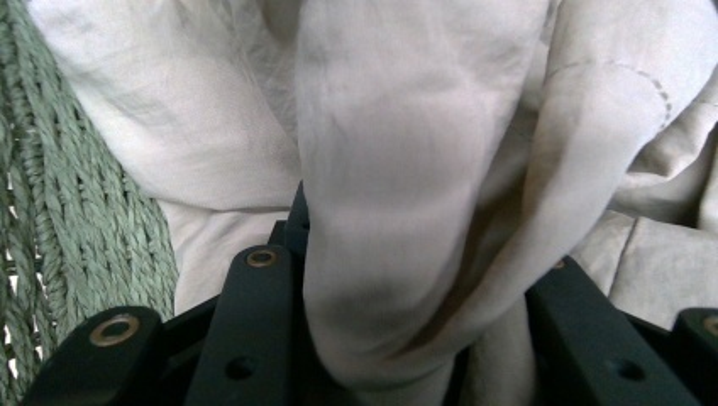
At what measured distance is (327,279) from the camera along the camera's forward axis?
68mm

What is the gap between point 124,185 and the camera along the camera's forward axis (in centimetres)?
13.9

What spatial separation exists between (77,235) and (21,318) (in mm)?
31

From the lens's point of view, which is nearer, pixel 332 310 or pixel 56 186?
pixel 332 310

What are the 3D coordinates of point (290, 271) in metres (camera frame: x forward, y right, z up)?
(0.074, -0.014, -0.014)

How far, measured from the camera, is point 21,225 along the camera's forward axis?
12.8 centimetres

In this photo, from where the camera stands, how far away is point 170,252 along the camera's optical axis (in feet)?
0.453

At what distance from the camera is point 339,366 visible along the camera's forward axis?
6.5 cm

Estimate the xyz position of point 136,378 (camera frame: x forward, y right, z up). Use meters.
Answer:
(0.052, -0.032, -0.025)

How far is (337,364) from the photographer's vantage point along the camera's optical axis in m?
0.065

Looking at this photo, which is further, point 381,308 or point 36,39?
point 36,39

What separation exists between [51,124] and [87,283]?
61 millimetres

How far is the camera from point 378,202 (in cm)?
6.6

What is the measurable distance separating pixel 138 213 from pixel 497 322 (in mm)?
133

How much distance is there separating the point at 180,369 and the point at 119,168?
0.104 meters

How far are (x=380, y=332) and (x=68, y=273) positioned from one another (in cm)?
13.6

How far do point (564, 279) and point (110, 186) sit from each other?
15.1cm

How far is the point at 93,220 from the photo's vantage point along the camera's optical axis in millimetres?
139

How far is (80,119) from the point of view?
0.138 meters

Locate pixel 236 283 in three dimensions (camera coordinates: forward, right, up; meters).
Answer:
(0.069, -0.023, -0.015)

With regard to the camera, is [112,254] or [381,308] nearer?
[381,308]
